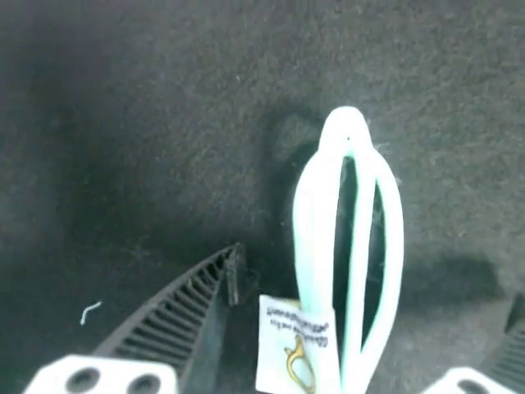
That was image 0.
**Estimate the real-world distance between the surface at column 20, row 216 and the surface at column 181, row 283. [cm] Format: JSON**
{"estimate_cm": 9.3}

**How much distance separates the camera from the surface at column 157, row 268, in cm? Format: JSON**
{"estimate_cm": 15.1}

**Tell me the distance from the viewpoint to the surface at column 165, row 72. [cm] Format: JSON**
{"estimate_cm": 14.9}

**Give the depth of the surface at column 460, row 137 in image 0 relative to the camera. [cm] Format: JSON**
{"estimate_cm": 13.7}

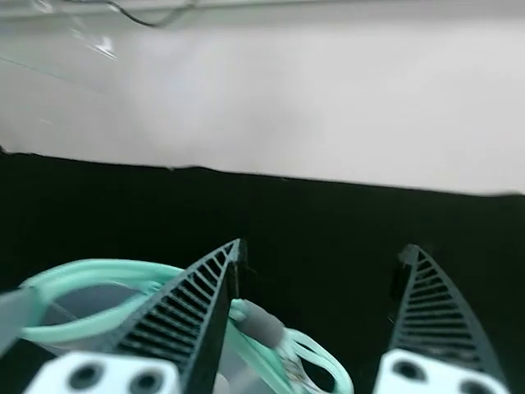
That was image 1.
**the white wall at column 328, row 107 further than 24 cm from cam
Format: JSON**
{"estimate": true}

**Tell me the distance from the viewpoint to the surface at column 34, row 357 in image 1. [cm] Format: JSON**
{"estimate_cm": 40.3}

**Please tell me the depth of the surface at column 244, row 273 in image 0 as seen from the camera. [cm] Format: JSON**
{"estimate_cm": 14.7}

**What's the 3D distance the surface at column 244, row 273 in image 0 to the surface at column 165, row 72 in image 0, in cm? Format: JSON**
{"estimate_cm": 8.6}

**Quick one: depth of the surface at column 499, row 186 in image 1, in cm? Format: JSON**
{"estimate_cm": 43.3}

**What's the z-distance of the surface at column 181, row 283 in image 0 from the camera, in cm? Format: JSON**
{"estimate_cm": 10.9}

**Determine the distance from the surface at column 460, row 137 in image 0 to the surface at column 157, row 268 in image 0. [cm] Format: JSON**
{"estimate_cm": 12.8}

